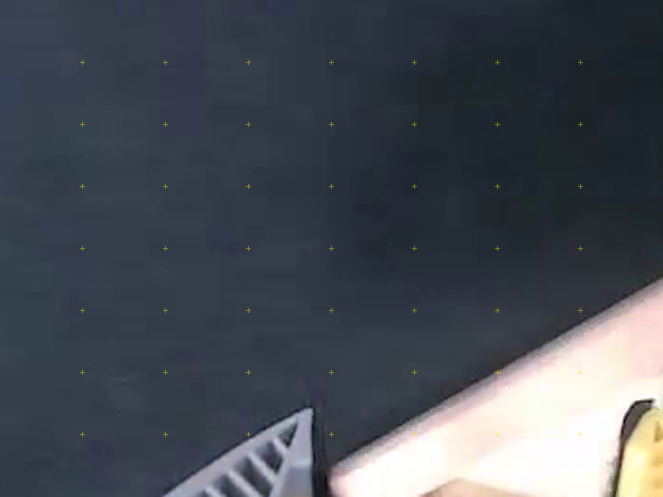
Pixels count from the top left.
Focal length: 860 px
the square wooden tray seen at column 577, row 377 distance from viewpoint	14 centimetres
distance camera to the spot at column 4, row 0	14 centimetres
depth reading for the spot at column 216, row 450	15 centimetres
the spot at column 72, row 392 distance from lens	15 centimetres
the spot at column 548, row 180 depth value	14 centimetres
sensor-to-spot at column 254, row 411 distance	15 centimetres
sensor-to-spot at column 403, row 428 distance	14 centimetres
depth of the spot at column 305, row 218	14 centimetres
